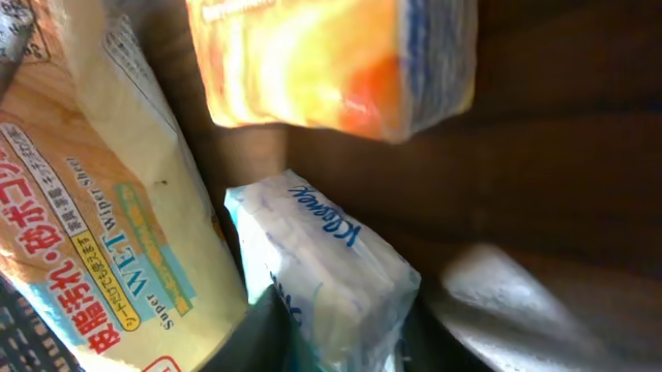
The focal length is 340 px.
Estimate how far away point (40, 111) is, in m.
0.11
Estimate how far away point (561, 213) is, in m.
0.06
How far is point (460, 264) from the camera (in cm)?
8.0
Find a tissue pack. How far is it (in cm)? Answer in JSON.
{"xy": [322, 274], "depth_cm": 7.5}
